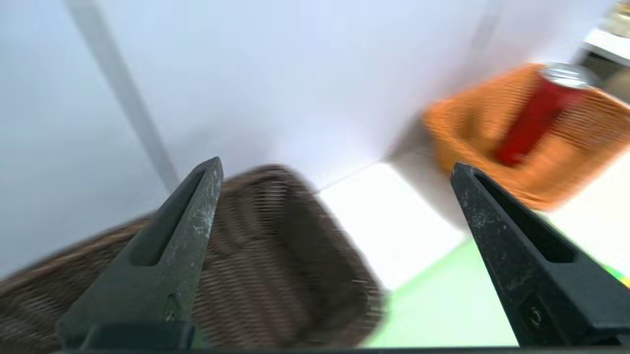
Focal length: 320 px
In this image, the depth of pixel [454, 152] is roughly 41.5 cm.
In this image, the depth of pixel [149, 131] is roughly 25.2 cm.
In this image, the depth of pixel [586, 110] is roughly 50.2 cm.
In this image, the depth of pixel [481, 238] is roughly 10.3 cm.
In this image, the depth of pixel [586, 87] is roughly 37.3 cm.
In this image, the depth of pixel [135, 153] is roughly 25.8 cm.
